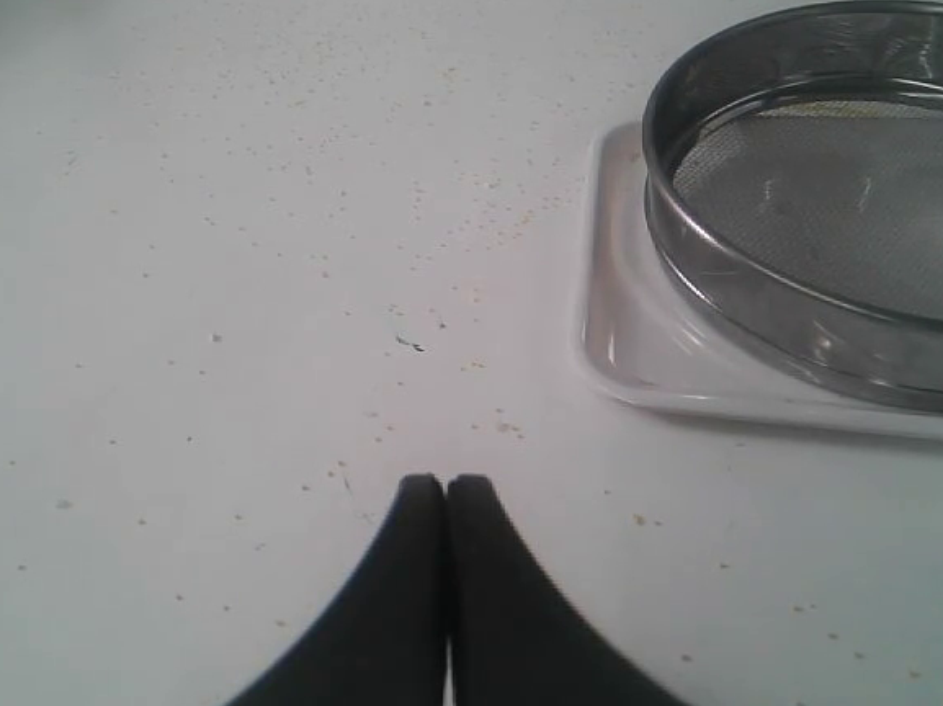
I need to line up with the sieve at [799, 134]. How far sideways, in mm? Best guess: 178 mm right.
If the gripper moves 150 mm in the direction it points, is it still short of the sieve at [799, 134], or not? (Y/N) Y.
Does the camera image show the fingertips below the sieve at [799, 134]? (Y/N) Y.
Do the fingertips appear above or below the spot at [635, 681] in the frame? In the frame, the fingertips are above the spot at [635, 681].
